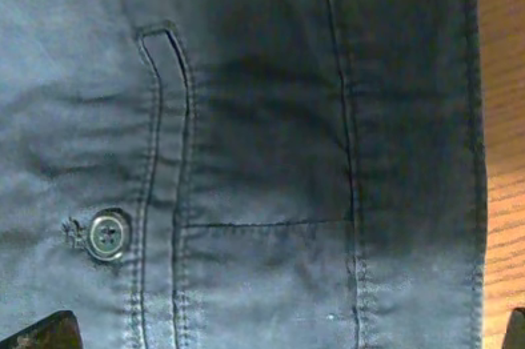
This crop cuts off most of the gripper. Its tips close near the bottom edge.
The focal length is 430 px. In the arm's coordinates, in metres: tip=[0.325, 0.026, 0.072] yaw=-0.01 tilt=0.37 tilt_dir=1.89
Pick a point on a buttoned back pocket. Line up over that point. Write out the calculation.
Buttoned back pocket: at (109, 232)
Going straight down, the gripper lands at: (314, 260)
Offset right in the image ≈ -0.087 m
Offset up in the image ≈ 0.008 m
Image right, in the arm's axes = (cos(yaw), sin(yaw)) = (cos(-0.01), sin(-0.01)) = (1.000, -0.010)
Image up, in the arm's axes = (-sin(yaw), cos(yaw)) = (0.010, 1.000)
Move = offset right × image right + offset up × image up = -0.087 × (1.000, -0.010) + 0.008 × (0.010, 1.000) = (-0.087, 0.009) m
Goal = tip + move = (0.325, 0.026) + (-0.087, 0.009) = (0.238, 0.035) m
Length of the move = √((-0.087)² + 0.009²) = 0.087 m
Lined up to begin with (within 0.02 m)? 0.087 ≥ 0.02, so no
